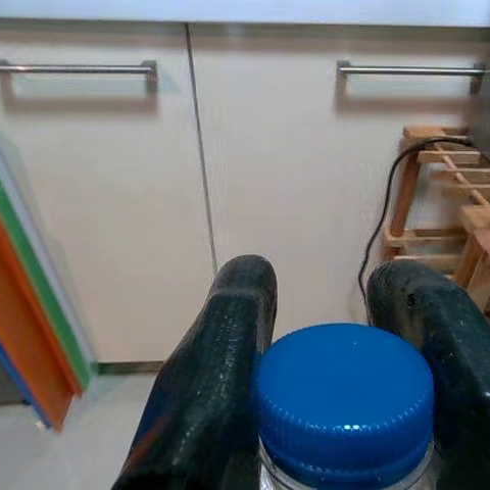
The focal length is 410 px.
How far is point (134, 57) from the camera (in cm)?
53.0
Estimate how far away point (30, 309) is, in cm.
74.2
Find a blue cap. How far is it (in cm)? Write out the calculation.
Position in the image: (343, 400)
Endpoints: (257, 406), (433, 406)
Apparent size = 433 - 257 = 176 px
Physical size ~ 2.6 cm
Distance = focal length * physical size / apparent size = 410 * 2.6 / 176 = 6.1 cm
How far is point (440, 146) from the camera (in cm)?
57.1
